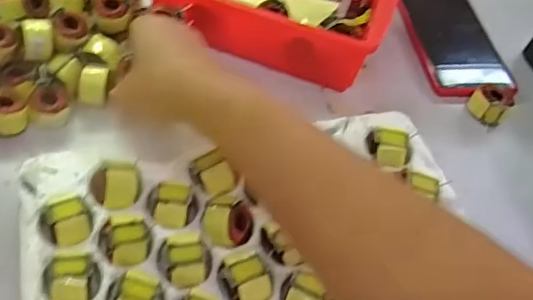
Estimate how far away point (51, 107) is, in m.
0.406
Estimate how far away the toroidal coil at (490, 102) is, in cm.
46.8
